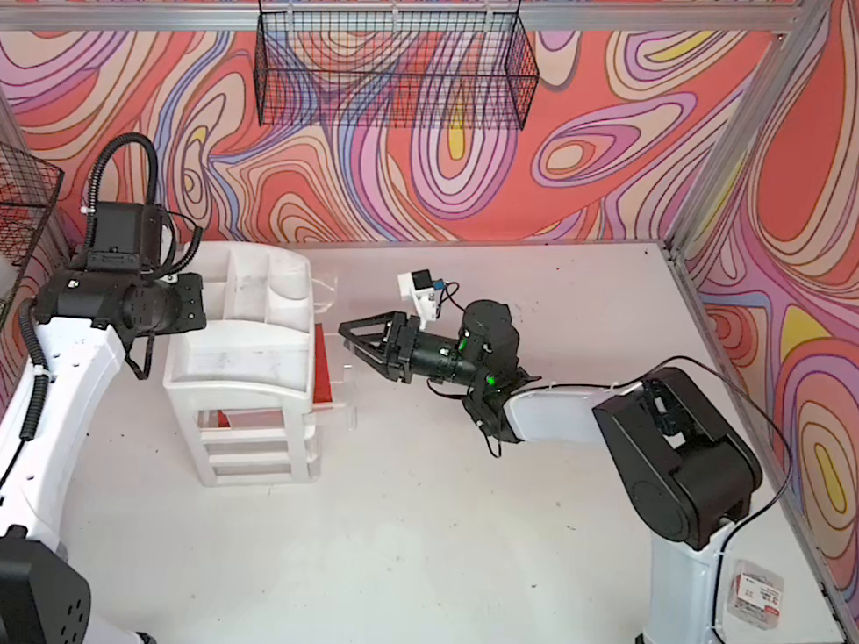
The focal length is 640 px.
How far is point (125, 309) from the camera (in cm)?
55.4
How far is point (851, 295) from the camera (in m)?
0.84
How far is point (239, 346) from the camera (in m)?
0.84
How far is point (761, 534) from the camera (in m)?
0.90
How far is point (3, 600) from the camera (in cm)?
41.2
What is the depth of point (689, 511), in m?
0.52
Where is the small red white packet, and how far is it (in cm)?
(756, 592), 81.1 cm
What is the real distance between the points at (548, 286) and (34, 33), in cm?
93.4
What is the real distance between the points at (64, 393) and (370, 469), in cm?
54.1
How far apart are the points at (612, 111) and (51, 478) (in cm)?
99.4
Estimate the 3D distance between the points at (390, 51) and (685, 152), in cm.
55.7
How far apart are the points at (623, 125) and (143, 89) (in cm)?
79.1
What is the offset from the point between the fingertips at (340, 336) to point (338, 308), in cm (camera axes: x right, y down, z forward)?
-0.4, -3.8, 8.4
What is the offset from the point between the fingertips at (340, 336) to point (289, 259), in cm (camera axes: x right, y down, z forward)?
-7.0, -10.6, 2.1
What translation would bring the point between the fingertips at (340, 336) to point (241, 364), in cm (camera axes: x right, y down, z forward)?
-12.6, 3.4, -4.9
